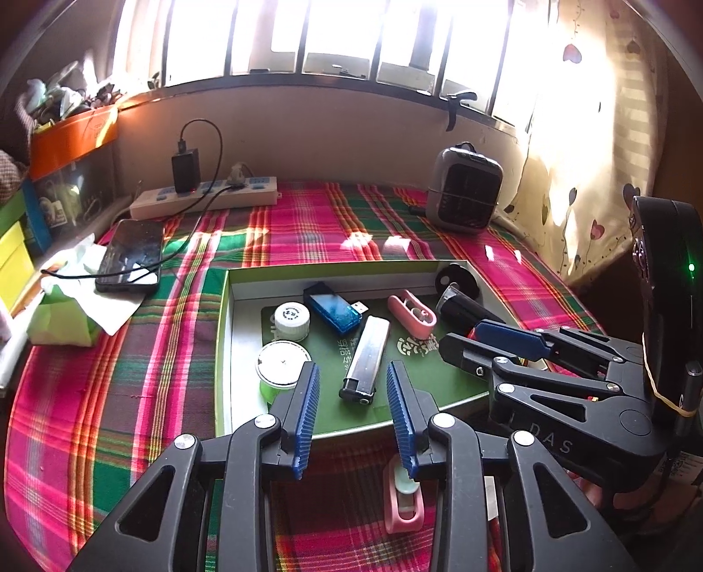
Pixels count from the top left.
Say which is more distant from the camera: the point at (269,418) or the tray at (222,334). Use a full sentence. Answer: Between the tray at (222,334) and the point at (269,418), the one that lies farther from the camera is the tray at (222,334).
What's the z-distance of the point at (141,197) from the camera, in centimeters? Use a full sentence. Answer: In camera coordinates, the point at (141,197) has a depth of 33.6 cm.
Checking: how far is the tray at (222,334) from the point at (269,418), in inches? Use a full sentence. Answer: A string stretched from the tray at (222,334) to the point at (269,418) would measure 4.4 in.
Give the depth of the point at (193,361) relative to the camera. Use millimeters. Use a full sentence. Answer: Relative to the camera, the point at (193,361) sits at a depth of 180 mm.
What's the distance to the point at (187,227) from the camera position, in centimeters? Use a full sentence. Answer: The camera sees the point at (187,227) at a depth of 32.1 cm.
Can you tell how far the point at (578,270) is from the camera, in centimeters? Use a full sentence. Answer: The point at (578,270) has a depth from the camera of 46.2 cm.
